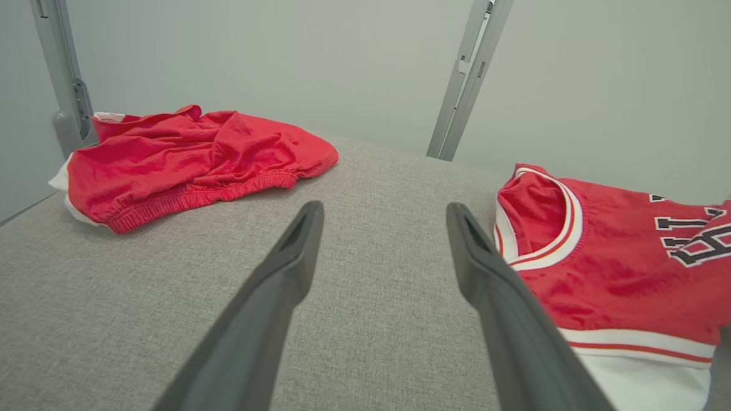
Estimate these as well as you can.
pixel (49, 360) further from lens than the jersey at (627, 267)
[1] No
[2] Yes
1
I want to know how far pixel (153, 188) is from the camera.
[1] 0.249 m
[2] 0.429 m
1
Does the camera see pixel (352, 344) from a shorter distance than pixel (444, 64)?
[1] Yes
[2] No
1
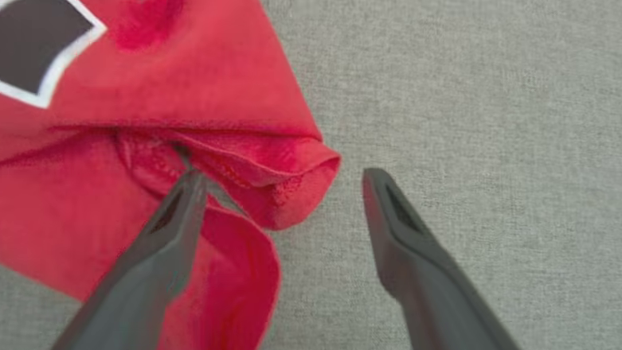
pixel (366, 277) further from lens than pixel (245, 149)
[1] No
[2] Yes
2
I want to know how far the folded hem at (268, 157) is from the camera.
[1] 0.134 m
[2] 0.250 m
1
Does the camera see pixel (615, 220) from a shorter distance than pixel (260, 206)?
[1] No
[2] Yes
1
